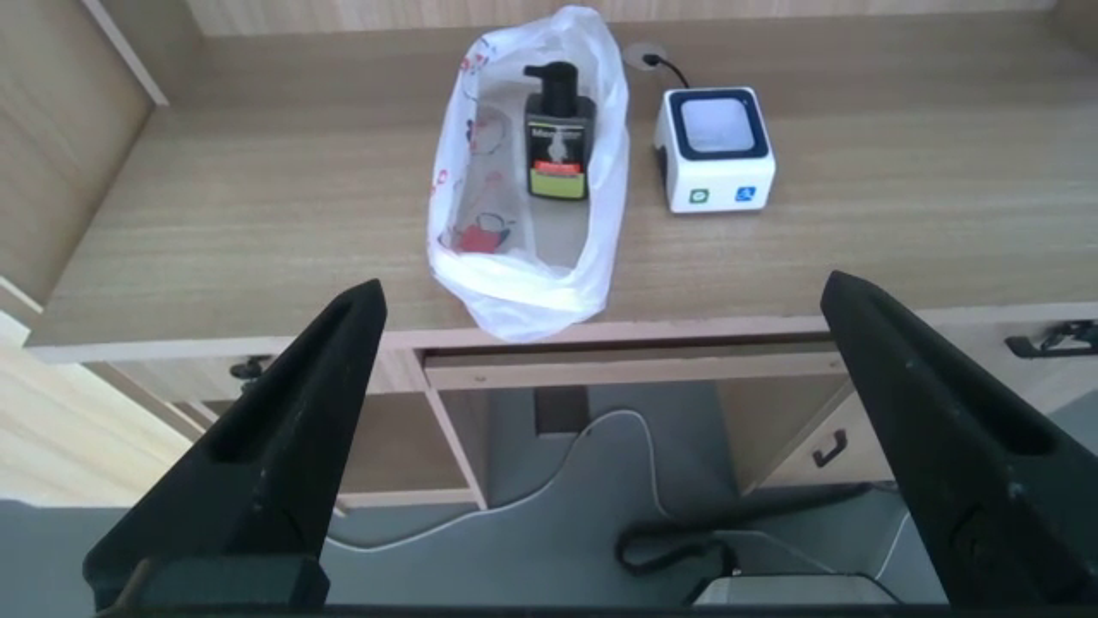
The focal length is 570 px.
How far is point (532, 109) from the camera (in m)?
0.500
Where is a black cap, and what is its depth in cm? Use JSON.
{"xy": [558, 76], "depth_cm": 47.0}
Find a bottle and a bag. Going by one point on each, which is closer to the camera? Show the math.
Bottle: at (558, 110), depth ≈ 48.9 cm
Bag: at (524, 289), depth ≈ 42.7 cm
Compare the depths: 42.7 < 48.9
Closer: bag
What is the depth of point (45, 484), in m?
1.021
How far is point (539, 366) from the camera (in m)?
0.577
